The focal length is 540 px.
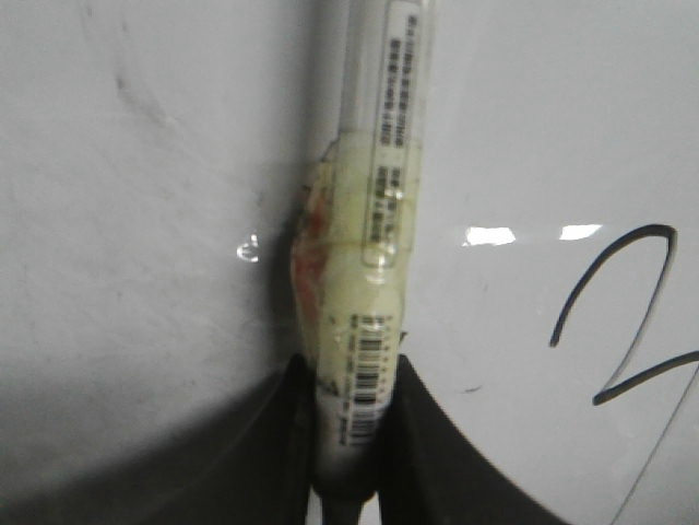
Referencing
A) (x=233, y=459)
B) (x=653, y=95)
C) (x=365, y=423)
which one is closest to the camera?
(x=233, y=459)

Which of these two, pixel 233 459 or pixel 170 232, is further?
pixel 170 232

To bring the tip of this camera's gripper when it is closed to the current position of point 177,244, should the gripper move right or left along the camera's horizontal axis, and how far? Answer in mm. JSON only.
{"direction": "left", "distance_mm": 35}

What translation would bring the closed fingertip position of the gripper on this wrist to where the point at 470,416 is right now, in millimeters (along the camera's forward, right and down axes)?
(37, 34, 17)

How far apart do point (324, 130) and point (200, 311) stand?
0.047 metres

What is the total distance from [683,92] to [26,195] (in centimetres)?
17.1

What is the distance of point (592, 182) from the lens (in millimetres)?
153

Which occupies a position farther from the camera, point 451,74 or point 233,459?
point 451,74

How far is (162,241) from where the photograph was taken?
11.1 cm

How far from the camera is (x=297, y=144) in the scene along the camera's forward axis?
0.115 meters

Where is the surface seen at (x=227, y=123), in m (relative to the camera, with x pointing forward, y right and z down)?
(0.110, -0.025, -0.024)

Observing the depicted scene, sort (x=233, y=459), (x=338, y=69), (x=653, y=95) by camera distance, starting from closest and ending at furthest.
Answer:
(x=233, y=459) → (x=338, y=69) → (x=653, y=95)

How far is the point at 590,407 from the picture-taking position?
0.554ft

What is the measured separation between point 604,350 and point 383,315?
106 mm

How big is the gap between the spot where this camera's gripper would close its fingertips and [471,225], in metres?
0.055

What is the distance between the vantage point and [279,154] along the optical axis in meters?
0.114

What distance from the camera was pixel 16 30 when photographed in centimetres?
9.6

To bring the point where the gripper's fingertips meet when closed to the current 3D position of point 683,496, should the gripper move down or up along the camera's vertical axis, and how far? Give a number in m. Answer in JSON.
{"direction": "down", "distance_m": 0.057}

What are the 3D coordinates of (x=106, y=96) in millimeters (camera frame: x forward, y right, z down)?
(103, -46, -27)

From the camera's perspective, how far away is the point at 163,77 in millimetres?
105

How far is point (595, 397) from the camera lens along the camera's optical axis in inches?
6.62

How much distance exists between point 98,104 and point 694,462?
0.216 metres

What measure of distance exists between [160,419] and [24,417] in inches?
1.01

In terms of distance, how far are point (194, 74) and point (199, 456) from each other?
8.2 centimetres

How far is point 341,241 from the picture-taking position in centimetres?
9.2

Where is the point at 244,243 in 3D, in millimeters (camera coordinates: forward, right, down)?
(116, -23, 1)

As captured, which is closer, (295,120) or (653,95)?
(295,120)
